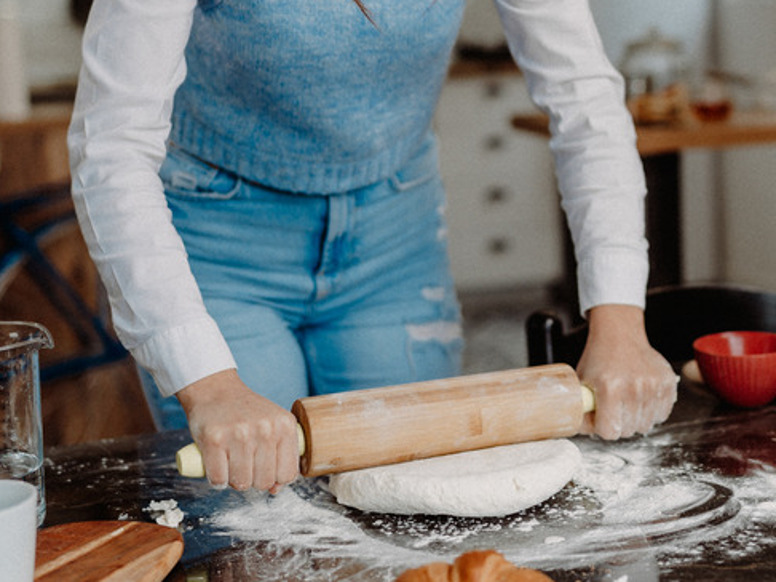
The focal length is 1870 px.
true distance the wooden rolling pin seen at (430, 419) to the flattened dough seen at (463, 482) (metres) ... 0.068
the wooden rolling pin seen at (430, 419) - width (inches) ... 2.4
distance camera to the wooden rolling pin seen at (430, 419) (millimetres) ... 1615
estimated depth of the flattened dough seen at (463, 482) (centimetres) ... 157.9
